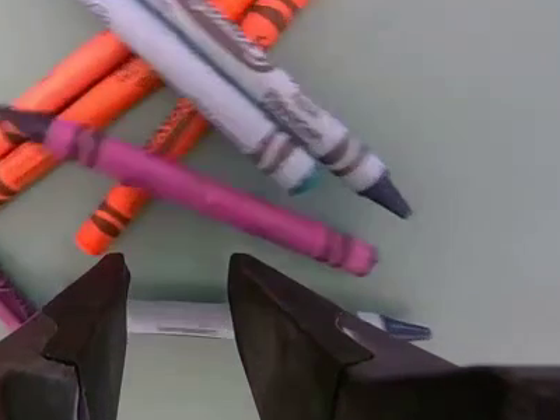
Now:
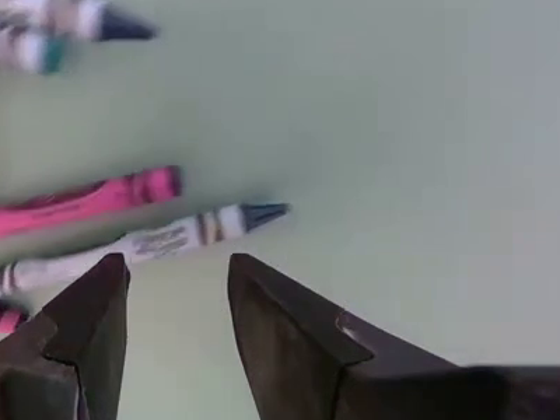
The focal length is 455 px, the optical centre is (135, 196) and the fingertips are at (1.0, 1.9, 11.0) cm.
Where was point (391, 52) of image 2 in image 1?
out of view
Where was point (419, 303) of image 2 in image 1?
out of view
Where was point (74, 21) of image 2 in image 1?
[351, 166]
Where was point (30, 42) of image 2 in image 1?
[300, 160]
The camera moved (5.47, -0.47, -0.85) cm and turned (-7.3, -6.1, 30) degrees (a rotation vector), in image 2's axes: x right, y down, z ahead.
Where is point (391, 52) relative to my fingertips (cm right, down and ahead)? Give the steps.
Match in image 1: out of view, so can't triangulate
Depth ≈ 10.0 cm
Right of the camera = (x − centre x) × depth ÷ focal length = (391 − 135) × 10.0 ÷ 455 = 5.6 cm
Down from the camera = (y − centre y) × depth ÷ focal length = (52 − 196) × 10.0 ÷ 455 = -3.2 cm
From the fingertips = (right, down, depth) − fingertips = (5.6, -3.2, 10.0) − (1.0, 1.9, 11.0) = (4.6, -5.1, -1.0) cm
Between the fingers? no
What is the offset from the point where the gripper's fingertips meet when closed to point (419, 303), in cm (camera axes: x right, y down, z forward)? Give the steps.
Match in image 1: out of view, so can't triangulate
Depth ≈ 12.2 cm
Right of the camera = (x − centre x) × depth ÷ focal length = (419 − 135) × 12.2 ÷ 455 = 7.6 cm
Down from the camera = (y − centre y) × depth ÷ focal length = (303 − 196) × 12.2 ÷ 455 = 2.9 cm
From the fingertips = (right, down, depth) − fingertips = (7.6, 2.9, 12.2) − (1.0, 1.9, 11.0) = (6.6, 1.0, 1.2) cm
Between the fingers? no
